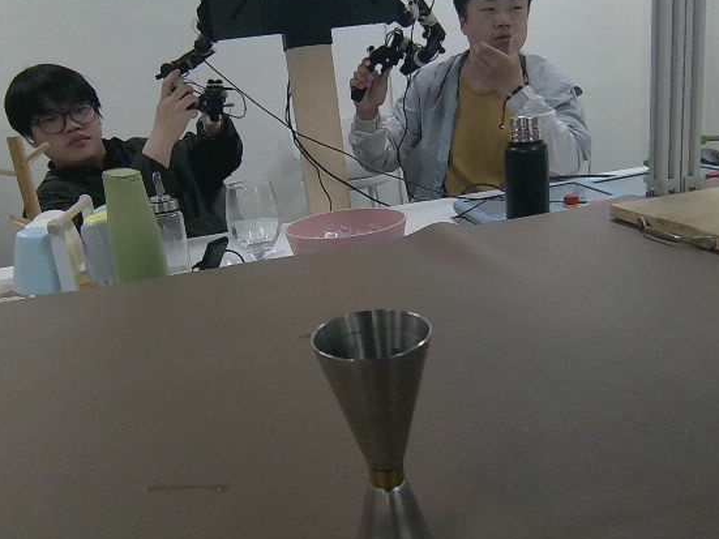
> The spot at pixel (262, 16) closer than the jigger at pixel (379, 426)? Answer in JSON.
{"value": false}
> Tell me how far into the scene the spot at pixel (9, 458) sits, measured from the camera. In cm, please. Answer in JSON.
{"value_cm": 39.7}
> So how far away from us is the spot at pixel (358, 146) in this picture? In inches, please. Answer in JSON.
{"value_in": 65.4}
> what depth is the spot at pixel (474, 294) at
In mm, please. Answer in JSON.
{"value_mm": 588}
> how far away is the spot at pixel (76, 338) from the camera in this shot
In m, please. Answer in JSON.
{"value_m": 0.595}
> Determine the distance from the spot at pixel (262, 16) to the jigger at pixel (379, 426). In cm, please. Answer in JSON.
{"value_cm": 120.7}
